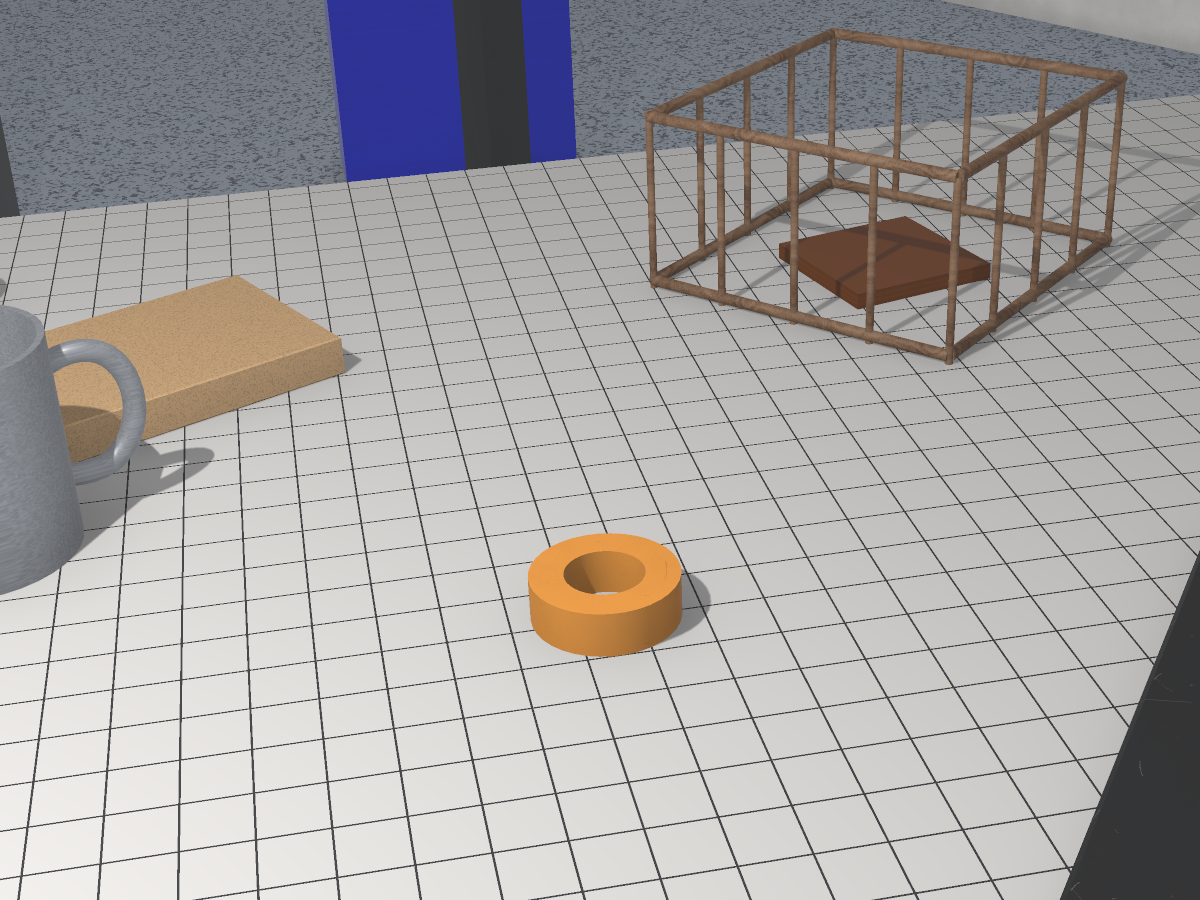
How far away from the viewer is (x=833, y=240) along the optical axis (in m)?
1.039

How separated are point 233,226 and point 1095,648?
63.1 cm

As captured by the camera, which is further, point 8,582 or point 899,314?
point 899,314

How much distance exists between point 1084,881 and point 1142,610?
0.177 m

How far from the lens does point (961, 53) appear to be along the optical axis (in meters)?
1.044

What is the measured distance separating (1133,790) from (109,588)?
0.410 metres

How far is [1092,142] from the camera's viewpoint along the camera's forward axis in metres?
1.194

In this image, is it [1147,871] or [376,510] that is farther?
[376,510]

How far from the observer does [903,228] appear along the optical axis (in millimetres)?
1051

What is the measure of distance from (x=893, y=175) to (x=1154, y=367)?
25.9 cm

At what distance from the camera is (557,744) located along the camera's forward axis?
65.2cm

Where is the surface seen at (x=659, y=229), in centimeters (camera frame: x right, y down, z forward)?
(3.5, -13.0, 108.9)

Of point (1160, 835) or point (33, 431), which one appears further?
point (33, 431)

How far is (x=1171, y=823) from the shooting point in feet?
1.912

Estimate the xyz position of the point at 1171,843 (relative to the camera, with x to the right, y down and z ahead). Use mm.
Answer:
(178, 122, 575)

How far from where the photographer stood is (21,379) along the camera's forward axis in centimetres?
73.3

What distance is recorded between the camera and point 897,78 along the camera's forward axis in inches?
42.41
